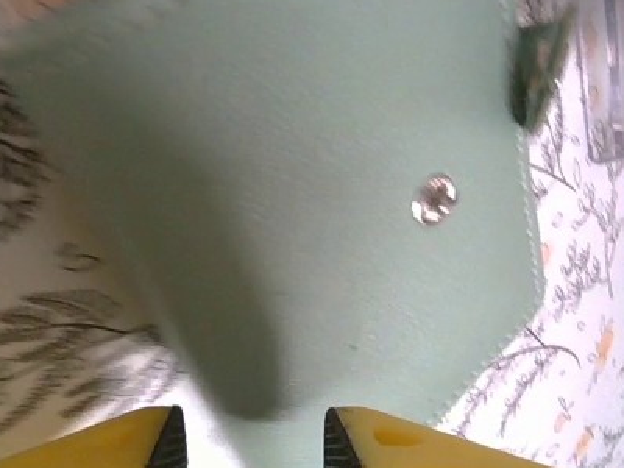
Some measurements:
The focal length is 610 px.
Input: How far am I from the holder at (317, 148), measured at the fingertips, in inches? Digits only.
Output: 1.8
